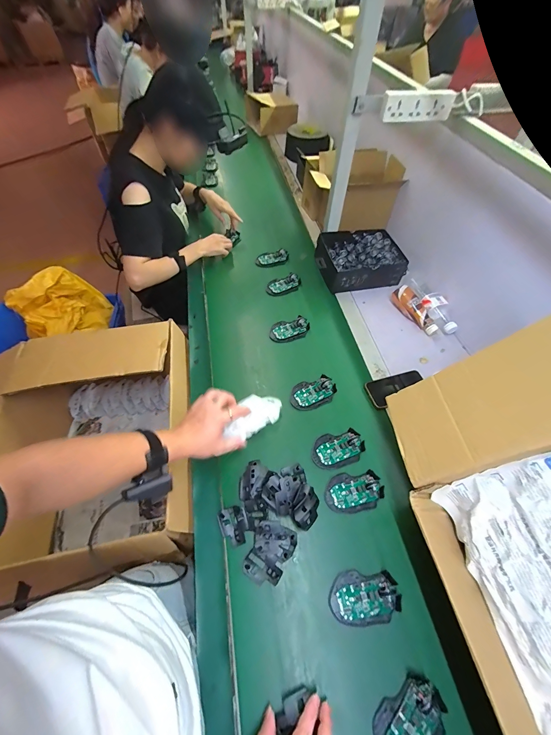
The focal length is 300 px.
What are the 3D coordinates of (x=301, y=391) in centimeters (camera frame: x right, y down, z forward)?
(6.2, 5.7, 71.7)

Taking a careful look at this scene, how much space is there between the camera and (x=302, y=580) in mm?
514

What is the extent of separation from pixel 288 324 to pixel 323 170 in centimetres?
60.4

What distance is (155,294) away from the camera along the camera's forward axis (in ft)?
3.03

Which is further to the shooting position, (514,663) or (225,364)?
(225,364)

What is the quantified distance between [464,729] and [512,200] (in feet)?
3.08

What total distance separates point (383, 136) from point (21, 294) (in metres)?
1.49

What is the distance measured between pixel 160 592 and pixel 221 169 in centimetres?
162.2

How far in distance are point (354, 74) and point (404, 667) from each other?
1.11 meters

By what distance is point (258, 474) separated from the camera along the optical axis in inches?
23.12

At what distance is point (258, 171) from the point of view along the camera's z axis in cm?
146.1

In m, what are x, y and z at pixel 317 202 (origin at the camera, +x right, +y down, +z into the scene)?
(0.155, -0.609, 1.102)

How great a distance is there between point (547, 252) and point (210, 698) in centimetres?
100.1

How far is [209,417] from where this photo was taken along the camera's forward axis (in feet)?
1.72

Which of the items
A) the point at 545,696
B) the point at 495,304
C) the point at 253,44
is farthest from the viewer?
the point at 253,44

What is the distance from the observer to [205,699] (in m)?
0.44

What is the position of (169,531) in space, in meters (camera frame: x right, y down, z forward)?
(-0.184, 0.285, 0.517)

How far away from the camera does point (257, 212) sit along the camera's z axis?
3.999 ft

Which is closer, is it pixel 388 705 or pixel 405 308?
pixel 388 705

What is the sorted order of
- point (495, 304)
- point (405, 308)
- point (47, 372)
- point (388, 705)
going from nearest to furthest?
point (388, 705)
point (47, 372)
point (495, 304)
point (405, 308)

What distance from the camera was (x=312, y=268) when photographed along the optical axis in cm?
99.8

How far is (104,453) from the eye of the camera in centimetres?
37.5

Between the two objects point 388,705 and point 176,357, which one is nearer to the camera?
point 388,705
